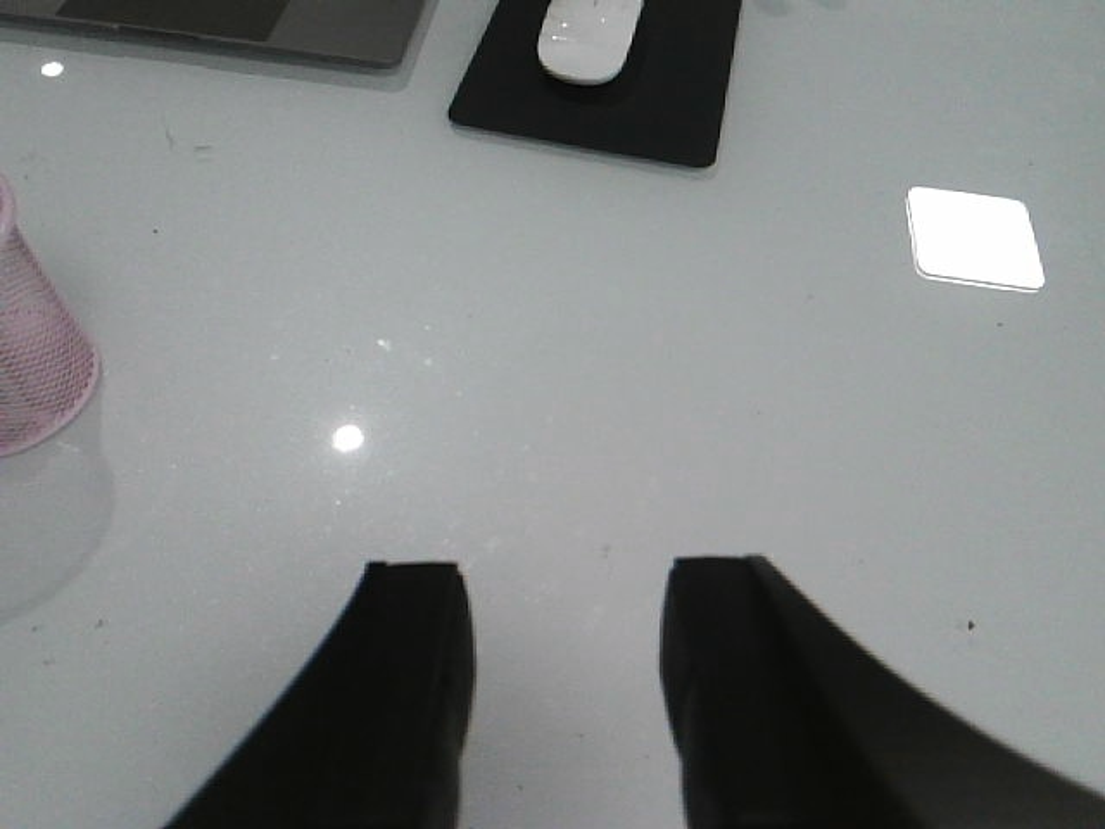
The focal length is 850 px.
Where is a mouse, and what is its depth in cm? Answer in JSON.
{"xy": [584, 38], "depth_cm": 53.5}
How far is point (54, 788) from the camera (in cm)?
29.7
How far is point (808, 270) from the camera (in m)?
0.459
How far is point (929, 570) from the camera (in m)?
0.361
